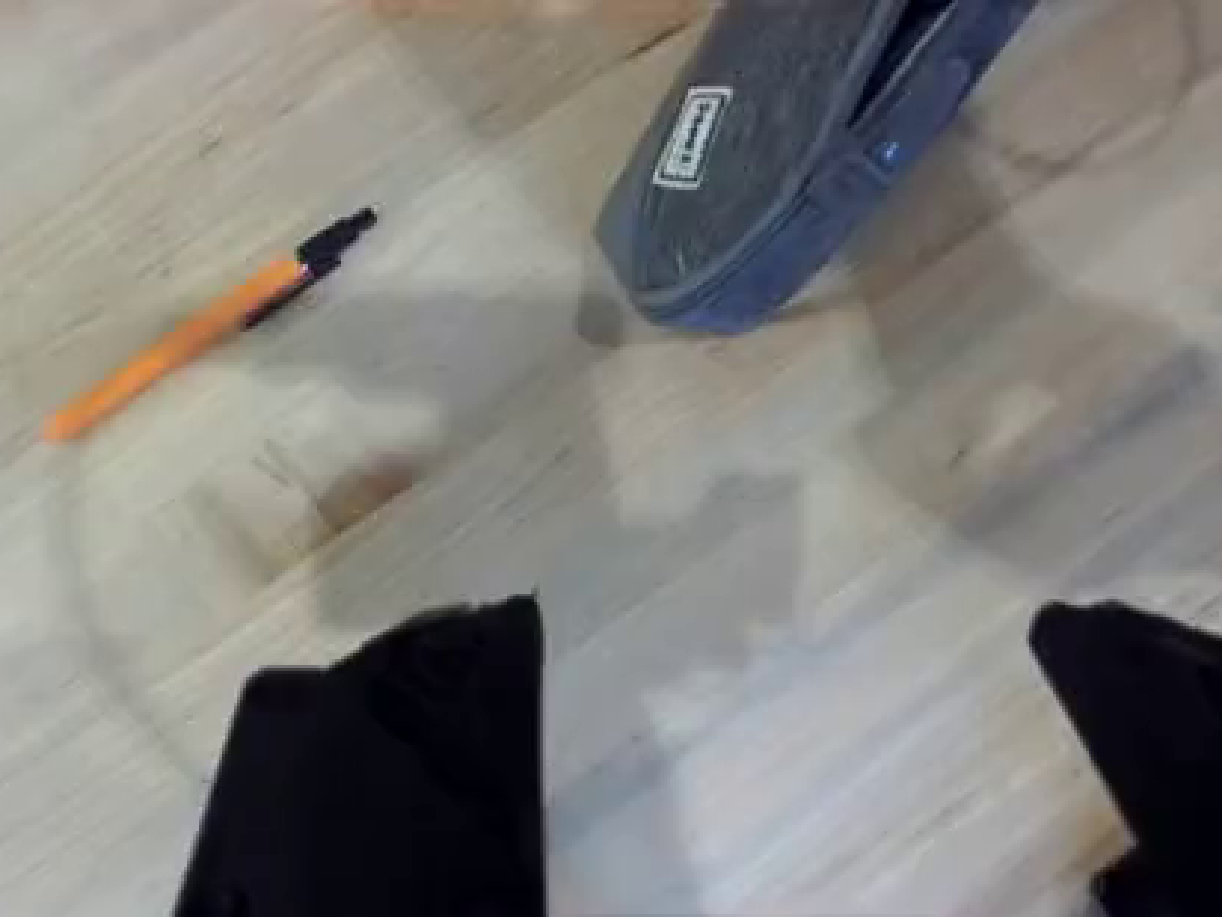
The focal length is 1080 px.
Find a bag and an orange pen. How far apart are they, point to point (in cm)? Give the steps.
Bag: at (823, 90), depth ~ 34.5 cm
Orange pen: at (235, 313), depth ~ 40.7 cm
Difference in the image plane ~ 21.3 cm
Depth difference = 40.7 - 34.5 = 6.2 cm
Total distance = sqrt(difference in the image plane**2 + depth difference**2) = sqrt(21.3**2 + 6.2**2) = 22.2 cm
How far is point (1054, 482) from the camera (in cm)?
46.8
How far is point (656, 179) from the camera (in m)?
0.394
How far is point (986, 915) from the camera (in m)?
0.482
